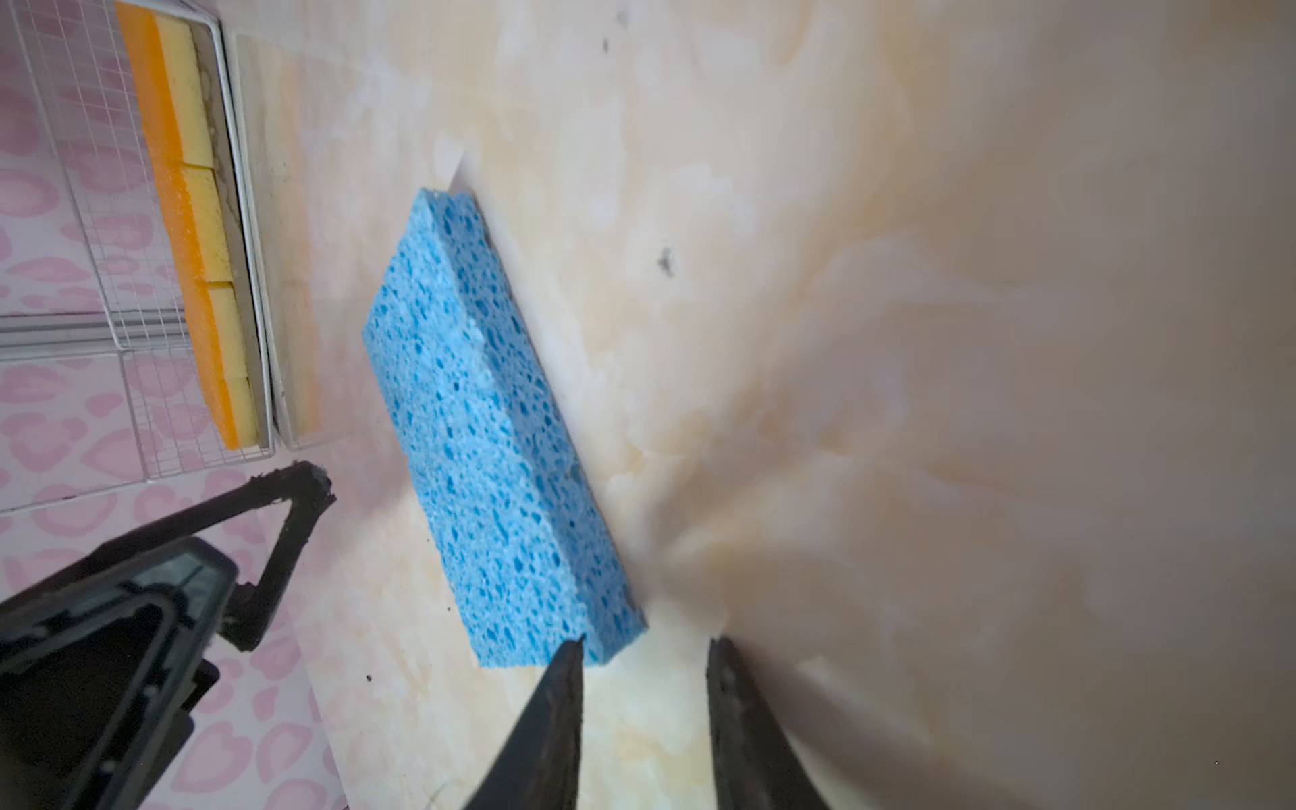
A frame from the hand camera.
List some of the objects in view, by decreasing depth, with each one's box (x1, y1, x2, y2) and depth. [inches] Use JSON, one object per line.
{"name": "yellow orange sponge", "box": [116, 2, 261, 449], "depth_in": 9.8}
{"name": "blue sponge", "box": [363, 190, 644, 667], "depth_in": 4.5}

